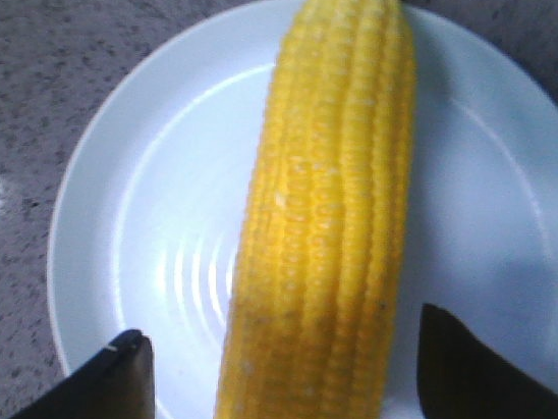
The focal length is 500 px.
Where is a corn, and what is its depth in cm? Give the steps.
Location: (317, 272)
Edges: (242, 228), (401, 251)
Apparent size = √((401 − 242)² + (251 − 228)²) = 161 px
Physical size ≈ 4.5 cm
Distance from the camera = focal length × physical size ÷ apparent size = 500 × 4.5 ÷ 161 = 14.0 cm
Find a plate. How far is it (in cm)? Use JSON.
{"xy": [507, 234], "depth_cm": 16.0}
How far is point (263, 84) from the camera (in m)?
0.18
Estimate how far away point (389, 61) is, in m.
0.13
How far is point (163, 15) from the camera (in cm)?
19.4
